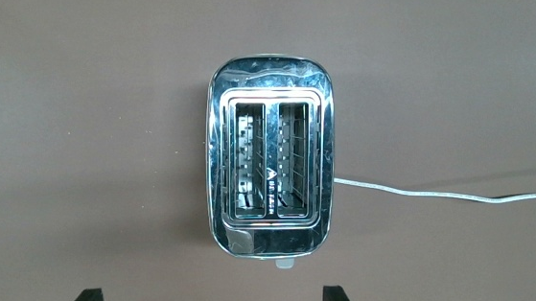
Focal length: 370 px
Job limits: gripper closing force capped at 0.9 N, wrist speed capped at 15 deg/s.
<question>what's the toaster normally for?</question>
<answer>It browns slices of bread with heat.</answer>
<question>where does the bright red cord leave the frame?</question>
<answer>cord's whitish, not red; exits on the right</answer>
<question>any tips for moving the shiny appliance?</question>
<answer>Make sure it's unplugged and cool, then grip the outer body and keep the cord from snagging.</answer>
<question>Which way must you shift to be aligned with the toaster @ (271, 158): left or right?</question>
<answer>Right.</answer>
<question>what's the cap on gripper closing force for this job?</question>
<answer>0.9 N</answer>
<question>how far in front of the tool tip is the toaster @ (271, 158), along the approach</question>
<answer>29.6 cm.</answer>
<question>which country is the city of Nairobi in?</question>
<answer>Nairobi is in Kenya.</answer>
